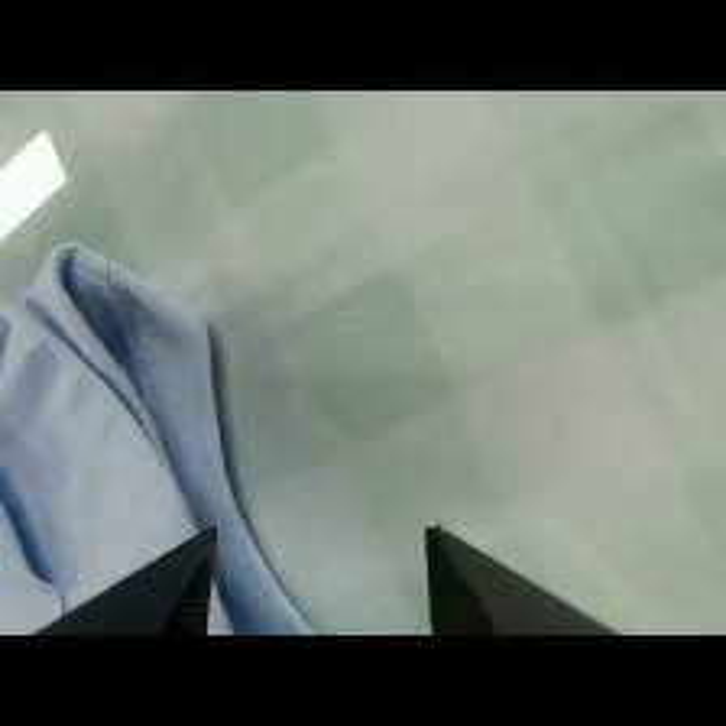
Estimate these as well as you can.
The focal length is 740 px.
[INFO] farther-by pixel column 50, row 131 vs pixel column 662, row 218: 96 mm
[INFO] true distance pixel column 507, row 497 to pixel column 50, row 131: 214 mm
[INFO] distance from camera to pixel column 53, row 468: 280 mm
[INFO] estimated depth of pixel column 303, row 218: 233 mm
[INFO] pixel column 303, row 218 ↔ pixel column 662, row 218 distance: 103 mm
